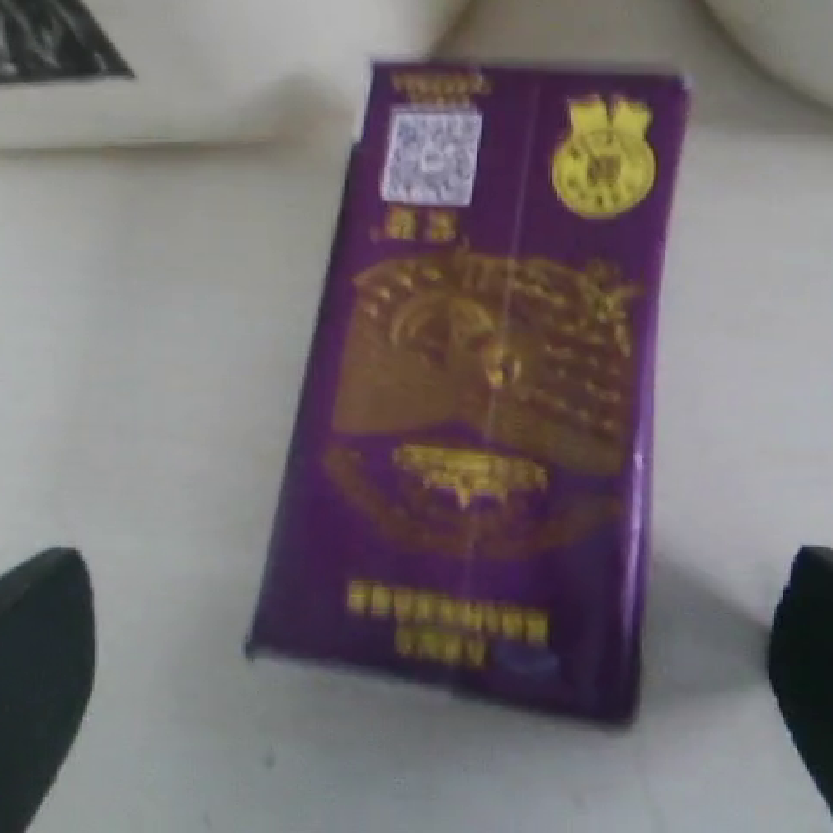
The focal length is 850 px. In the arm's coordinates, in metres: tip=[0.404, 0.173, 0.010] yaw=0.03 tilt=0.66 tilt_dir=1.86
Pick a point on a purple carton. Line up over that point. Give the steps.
Purple carton: pixel (485, 384)
Going straight down, the gripper lands at: (442, 606)
Gap right in the picture: about 0.008 m
Gap up in the picture: about 0.028 m
Picture right, in the arm's axes = (cos(yaw), sin(yaw)) = (cos(0.03), sin(0.03)) = (1.000, 0.030)
Picture up, in the arm's axes = (-sin(yaw), cos(yaw)) = (-0.030, 1.000)
Move = gap right * picture right + gap up * picture up = 0.008 * (1.000, 0.030) + 0.028 * (-0.030, 1.000) = (0.007, 0.028) m
Goal = tip + move = (0.404, 0.173) + (0.007, 0.028) = (0.411, 0.201) m
Distance to move = sqrt(0.007^2 + 0.028^2) = 0.029 m
Lined up to begin with (within 0.02 m)? 0.029 >= 0.02, so no
